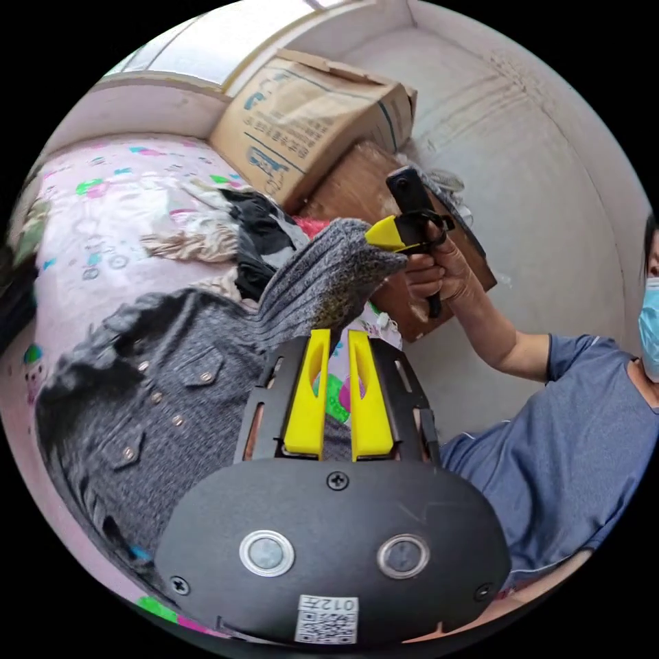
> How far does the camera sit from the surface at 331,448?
432 mm
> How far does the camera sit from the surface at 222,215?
603 mm
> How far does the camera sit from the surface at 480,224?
1132 mm
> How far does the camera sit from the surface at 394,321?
1156 mm
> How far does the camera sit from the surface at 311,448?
61 mm
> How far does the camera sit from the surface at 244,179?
942 mm
